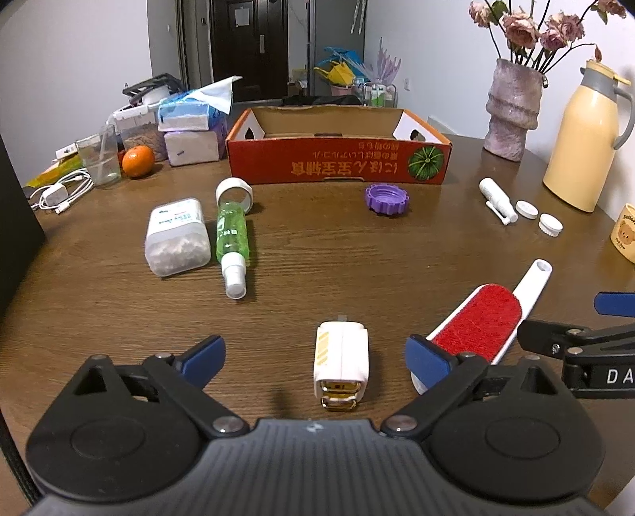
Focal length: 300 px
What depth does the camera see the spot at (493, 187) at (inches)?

16 in.

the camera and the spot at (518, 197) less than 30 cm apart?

No.

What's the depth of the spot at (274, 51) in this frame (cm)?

372 cm.

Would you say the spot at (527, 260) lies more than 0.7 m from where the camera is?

No.

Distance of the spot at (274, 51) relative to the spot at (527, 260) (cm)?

483 cm.

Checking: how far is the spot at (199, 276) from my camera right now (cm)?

29 cm.

